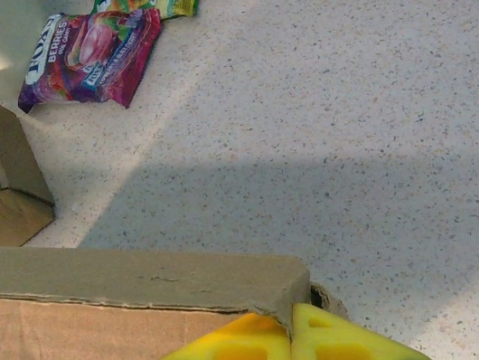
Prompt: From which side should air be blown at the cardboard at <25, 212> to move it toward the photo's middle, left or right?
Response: left

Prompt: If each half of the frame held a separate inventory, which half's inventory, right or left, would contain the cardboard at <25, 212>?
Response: left

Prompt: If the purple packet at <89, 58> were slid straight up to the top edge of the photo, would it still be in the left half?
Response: yes

